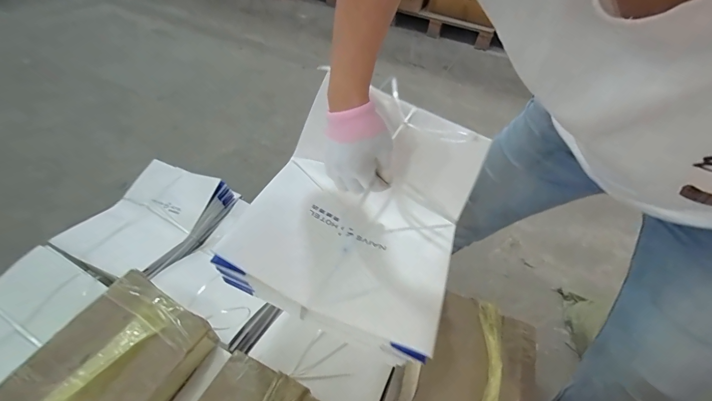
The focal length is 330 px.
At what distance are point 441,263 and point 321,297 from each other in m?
0.159

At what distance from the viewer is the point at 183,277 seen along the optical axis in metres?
0.794

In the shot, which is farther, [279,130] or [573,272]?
[279,130]

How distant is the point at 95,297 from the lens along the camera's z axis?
0.705 m

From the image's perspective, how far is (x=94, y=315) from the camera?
484 mm

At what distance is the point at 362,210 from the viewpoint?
46.5cm

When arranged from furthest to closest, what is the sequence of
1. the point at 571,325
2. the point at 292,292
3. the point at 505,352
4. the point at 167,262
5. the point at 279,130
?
1. the point at 279,130
2. the point at 571,325
3. the point at 167,262
4. the point at 505,352
5. the point at 292,292

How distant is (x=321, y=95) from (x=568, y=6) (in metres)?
0.341

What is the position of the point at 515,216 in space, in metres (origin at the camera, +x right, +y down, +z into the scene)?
(0.299, 0.030, 0.622)

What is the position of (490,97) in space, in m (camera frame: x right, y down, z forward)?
(0.915, -0.704, 2.265)

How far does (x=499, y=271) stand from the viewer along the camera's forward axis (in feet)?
3.814

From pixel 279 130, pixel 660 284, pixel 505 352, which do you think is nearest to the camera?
pixel 660 284

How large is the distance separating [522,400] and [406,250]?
14.55 inches

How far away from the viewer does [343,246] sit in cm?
41.6

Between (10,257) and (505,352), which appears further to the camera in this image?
(10,257)

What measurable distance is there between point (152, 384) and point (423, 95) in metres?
2.090

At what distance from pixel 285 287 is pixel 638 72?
33.6cm

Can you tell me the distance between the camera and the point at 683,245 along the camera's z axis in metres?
0.408

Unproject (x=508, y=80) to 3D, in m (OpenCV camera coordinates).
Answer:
(1.075, -0.840, 2.335)

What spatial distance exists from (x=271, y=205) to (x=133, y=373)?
304mm

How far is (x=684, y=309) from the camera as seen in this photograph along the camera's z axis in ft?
1.320

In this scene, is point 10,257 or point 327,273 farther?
point 10,257

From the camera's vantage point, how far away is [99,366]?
43.0cm
